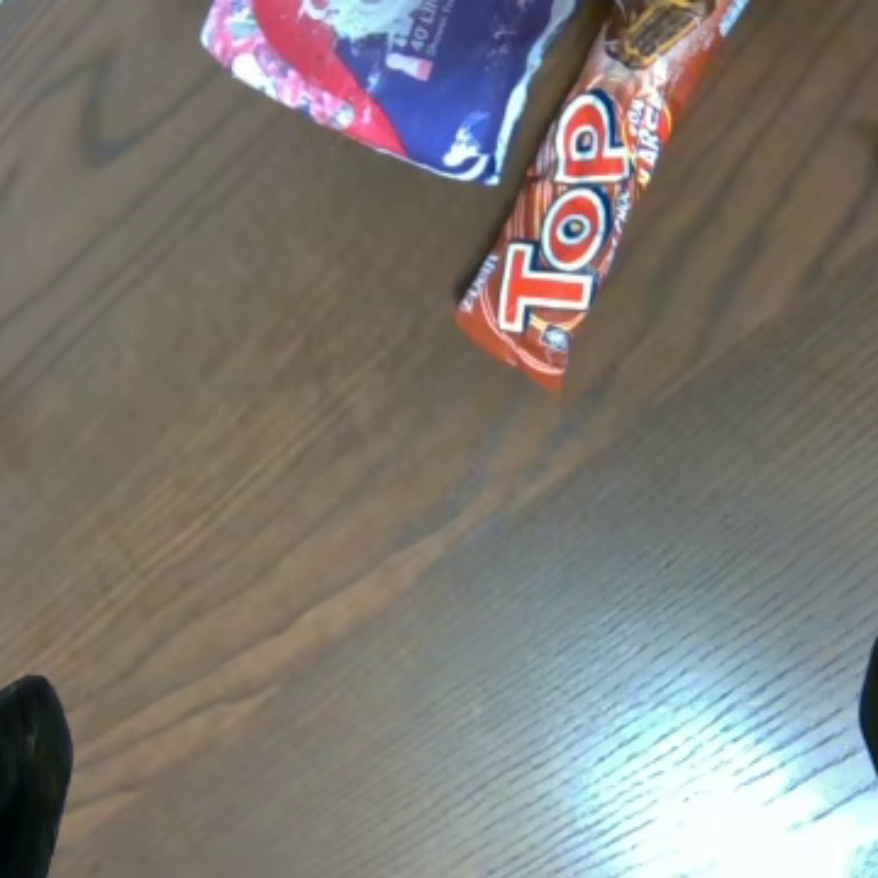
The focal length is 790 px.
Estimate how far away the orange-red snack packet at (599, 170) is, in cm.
29.8
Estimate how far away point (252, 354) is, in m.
0.361
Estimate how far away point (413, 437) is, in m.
0.341
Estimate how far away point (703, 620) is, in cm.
31.0
